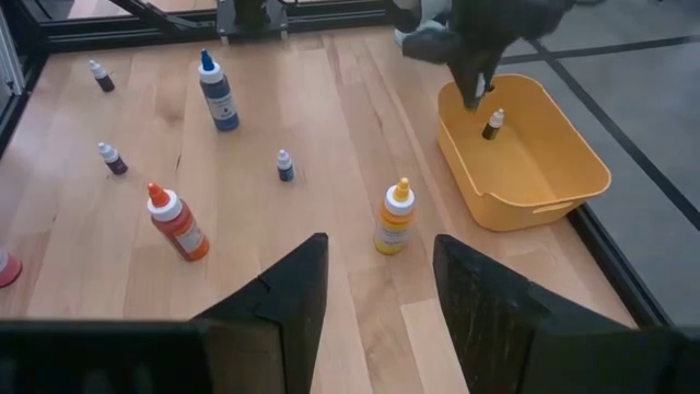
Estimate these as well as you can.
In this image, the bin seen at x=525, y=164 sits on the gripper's right.
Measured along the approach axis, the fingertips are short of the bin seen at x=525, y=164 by 37cm.
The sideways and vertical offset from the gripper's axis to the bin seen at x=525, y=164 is 23cm right and 8cm down.
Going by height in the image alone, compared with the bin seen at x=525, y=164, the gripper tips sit lower.
